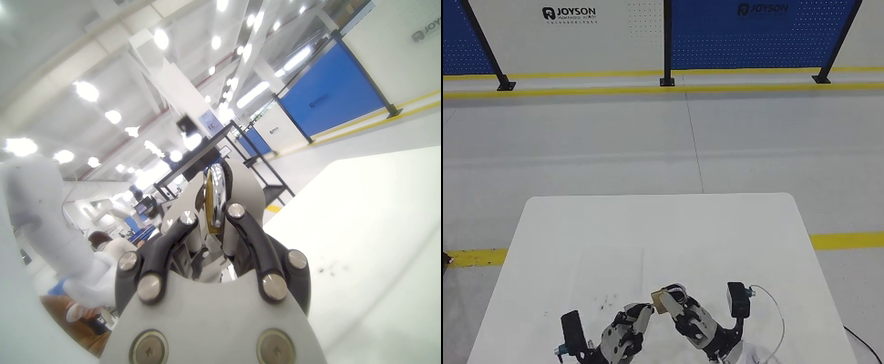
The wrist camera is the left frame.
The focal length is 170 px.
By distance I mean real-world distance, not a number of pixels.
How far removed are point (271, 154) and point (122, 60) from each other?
3981mm

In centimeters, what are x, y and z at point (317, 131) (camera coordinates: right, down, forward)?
(179.8, -79.6, 296.8)

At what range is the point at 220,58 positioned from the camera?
177.25 inches

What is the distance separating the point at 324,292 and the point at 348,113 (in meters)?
2.799

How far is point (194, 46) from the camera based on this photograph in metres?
3.641

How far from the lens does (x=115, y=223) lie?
5208 mm

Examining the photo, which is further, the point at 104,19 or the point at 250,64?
the point at 250,64

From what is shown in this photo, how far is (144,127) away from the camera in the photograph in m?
4.996

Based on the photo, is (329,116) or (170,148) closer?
(329,116)

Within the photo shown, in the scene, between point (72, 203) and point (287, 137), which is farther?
point (72, 203)

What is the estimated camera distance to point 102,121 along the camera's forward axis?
3.788 m

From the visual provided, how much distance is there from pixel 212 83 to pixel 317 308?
5.833 metres

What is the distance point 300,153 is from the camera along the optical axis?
326.3 centimetres

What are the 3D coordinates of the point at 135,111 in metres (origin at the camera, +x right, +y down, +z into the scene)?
(-2.166, -1.637, 4.271)

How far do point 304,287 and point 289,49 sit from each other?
23.228 feet

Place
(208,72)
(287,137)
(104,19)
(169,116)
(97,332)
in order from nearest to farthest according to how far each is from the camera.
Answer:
1. (97,332)
2. (104,19)
3. (287,137)
4. (208,72)
5. (169,116)

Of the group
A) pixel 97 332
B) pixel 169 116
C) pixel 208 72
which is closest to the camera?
pixel 97 332

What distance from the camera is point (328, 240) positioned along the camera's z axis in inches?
14.48

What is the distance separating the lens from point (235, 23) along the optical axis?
3719 millimetres

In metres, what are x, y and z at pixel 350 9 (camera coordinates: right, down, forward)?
(3.320, -4.140, 3.659)

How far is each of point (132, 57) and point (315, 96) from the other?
3304mm

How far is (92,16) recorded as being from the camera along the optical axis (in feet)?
6.948

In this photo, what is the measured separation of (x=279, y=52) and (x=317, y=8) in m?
1.417
